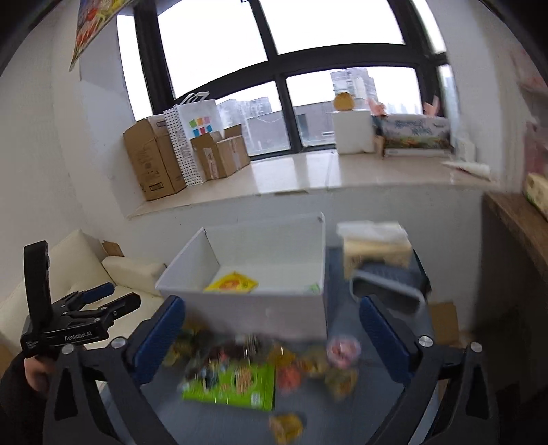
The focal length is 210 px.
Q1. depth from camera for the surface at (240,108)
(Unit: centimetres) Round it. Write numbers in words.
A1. Ninety-six centimetres

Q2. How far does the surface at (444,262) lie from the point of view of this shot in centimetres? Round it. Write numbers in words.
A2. Forty-eight centimetres

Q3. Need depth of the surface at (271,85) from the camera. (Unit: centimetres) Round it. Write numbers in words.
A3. Eighty-five centimetres

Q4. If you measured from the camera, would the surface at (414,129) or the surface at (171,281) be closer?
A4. The surface at (171,281)

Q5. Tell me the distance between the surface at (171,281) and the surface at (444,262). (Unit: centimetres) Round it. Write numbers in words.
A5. Seventy-four centimetres

